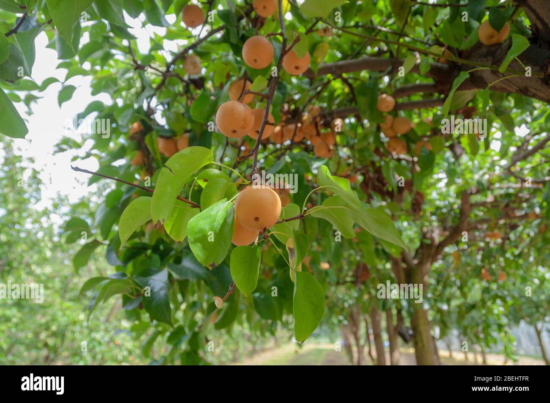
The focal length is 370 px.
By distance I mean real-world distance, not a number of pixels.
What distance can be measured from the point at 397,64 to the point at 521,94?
0.50 m

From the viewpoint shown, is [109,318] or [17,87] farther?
[109,318]

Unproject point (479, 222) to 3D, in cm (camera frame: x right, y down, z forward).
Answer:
(179, 19, 328)

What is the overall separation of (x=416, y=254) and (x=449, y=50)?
273 cm

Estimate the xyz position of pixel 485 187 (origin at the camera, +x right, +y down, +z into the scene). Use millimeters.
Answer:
(1718, -114, 3055)

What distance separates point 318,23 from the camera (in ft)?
6.42

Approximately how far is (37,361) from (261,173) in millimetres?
6412

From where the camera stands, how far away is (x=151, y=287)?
112cm

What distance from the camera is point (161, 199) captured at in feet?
2.01

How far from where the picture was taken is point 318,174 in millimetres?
651

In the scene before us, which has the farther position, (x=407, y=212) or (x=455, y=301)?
(x=455, y=301)

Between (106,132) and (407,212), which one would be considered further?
(407,212)

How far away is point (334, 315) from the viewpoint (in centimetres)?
685

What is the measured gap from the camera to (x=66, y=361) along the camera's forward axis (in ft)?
19.2

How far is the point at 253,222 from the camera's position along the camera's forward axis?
60cm

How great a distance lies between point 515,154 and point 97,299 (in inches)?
116

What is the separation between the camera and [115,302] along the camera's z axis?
20.8 ft

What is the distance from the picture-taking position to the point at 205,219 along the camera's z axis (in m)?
0.58

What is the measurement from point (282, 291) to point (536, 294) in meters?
8.83

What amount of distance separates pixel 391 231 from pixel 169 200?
0.37 meters

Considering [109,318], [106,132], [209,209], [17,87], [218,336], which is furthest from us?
[218,336]

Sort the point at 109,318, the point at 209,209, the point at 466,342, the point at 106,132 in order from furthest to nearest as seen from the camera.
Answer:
the point at 109,318, the point at 466,342, the point at 106,132, the point at 209,209

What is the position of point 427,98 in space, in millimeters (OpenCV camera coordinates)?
(802, -542, 1974)
